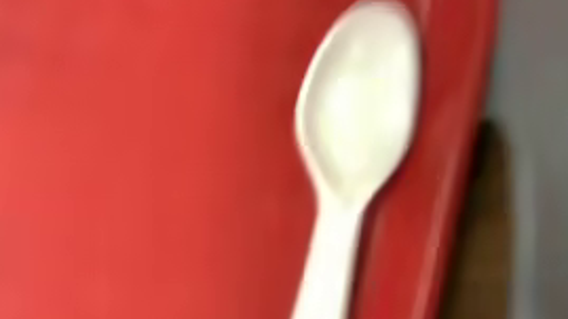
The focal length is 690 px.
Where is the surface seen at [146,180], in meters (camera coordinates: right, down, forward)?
(-0.040, 0.006, 0.195)

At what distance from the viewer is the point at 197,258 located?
0.642 ft

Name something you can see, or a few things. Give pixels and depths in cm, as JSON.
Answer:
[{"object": "white spoon", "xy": [338, 231], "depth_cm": 19.4}]

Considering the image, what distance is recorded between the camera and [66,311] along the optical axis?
188 millimetres

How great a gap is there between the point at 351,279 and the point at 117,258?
6.7 centimetres

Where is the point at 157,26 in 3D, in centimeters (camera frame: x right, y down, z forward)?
(-3.7, -3.9, 20.0)

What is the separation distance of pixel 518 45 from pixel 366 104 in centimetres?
4.1

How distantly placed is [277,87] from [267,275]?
2.15 inches

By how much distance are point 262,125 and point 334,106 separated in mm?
21

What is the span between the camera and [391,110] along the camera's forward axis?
200 mm

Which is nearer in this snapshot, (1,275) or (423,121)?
(1,275)

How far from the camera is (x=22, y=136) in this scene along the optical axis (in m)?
0.190

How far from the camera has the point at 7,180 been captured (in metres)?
0.188

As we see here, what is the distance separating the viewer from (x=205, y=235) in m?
0.197

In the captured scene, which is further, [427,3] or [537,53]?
[427,3]

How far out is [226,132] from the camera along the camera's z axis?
0.200 metres

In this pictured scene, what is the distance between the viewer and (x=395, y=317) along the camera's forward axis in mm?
200
